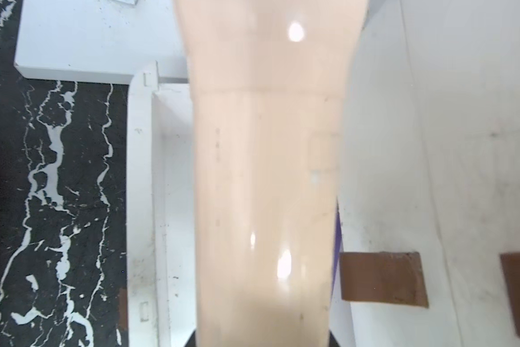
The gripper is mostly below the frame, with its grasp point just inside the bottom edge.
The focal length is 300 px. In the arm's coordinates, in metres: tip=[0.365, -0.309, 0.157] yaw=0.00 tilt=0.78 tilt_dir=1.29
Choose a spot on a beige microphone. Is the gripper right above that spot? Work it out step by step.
Beige microphone: at (262, 190)
Spot straight below the gripper: (263, 343)
Gap right in the image: about -0.011 m
Gap up in the image: about 0.037 m
Image right, in the arm's axes = (cos(yaw), sin(yaw)) = (cos(0.00), sin(0.00)) = (1.000, 0.000)
Image up, in the arm's axes = (-sin(yaw), cos(yaw)) = (0.000, 1.000)
Move = gap right * image right + gap up * image up = -0.011 * (1.000, 0.000) + 0.037 * (0.000, 1.000) = (-0.011, 0.037) m
Goal = tip + move = (0.365, -0.309) + (-0.011, 0.037) = (0.354, -0.272) m
Distance to move = sqrt((-0.011)^2 + 0.037^2) = 0.039 m
Lined up (within 0.02 m)? 0.039 >= 0.02, so no
